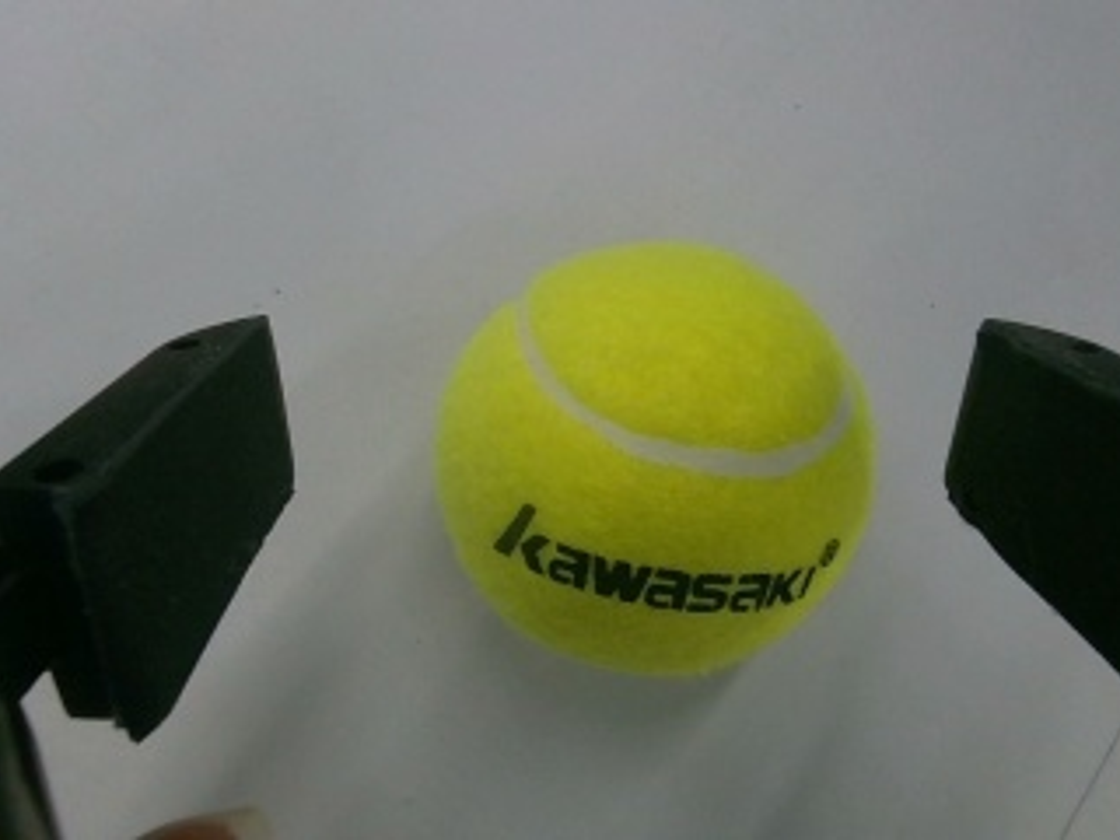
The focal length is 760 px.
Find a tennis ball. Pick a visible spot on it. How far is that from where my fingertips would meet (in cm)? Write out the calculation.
Where the fingertips would meet: pixel (604, 387), depth ≈ 10.8 cm
Tennis ball: pixel (656, 435), depth ≈ 9.0 cm
Forward = object depth − fingertip depth = 9.0 − 10.8 = -1.8 cm
Right of the fingertips ≈ 0.5 cm
Down from the fingertips ≈ 0.6 cm
Straight-line distance = √(forward² + right² + down²) = √((-1.8)² + 0.5² + 0.6²) = 2.0 cm
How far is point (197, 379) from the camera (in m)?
0.08
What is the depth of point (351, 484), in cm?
14.6
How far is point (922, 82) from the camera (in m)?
0.19
